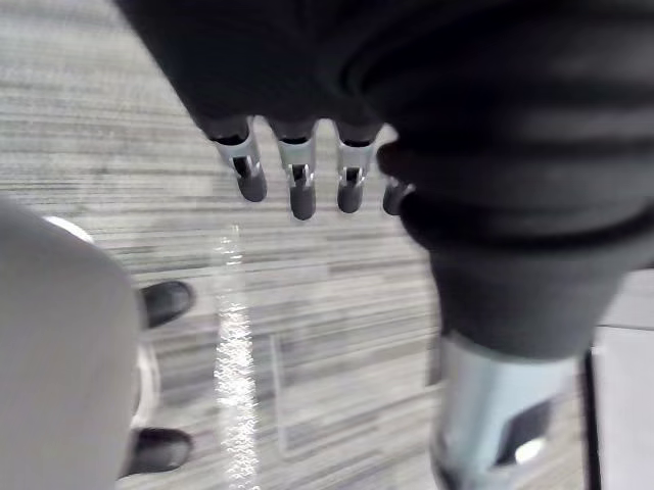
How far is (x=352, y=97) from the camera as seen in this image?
67mm

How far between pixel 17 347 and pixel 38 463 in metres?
0.052

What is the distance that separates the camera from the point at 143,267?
517mm

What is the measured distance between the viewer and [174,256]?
1.772 ft

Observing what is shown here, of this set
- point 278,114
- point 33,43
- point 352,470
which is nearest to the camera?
point 278,114

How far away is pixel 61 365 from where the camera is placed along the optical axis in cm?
15.0

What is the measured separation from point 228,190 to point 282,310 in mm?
263

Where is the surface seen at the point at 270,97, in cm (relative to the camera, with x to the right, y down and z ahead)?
(-1.7, -4.1, 7.7)

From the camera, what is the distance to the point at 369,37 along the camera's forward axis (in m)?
0.046

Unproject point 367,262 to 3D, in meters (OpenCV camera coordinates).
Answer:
(0.076, 0.011, 0.734)

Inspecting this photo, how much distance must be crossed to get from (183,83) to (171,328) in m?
0.547

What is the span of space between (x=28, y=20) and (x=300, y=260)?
1.949ft

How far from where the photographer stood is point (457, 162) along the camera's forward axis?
0.157ft

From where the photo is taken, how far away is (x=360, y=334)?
2.340 feet

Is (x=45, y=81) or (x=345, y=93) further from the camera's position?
(x=45, y=81)

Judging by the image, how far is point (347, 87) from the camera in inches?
2.45

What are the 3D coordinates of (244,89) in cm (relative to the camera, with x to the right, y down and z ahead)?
(-2.3, -4.2, 7.6)

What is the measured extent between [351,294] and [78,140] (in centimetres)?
57.0

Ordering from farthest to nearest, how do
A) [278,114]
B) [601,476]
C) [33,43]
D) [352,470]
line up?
[601,476], [352,470], [33,43], [278,114]

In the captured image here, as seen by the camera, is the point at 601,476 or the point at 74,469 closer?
the point at 74,469

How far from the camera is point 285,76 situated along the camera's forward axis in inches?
2.66

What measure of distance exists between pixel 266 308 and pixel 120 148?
37.8 cm
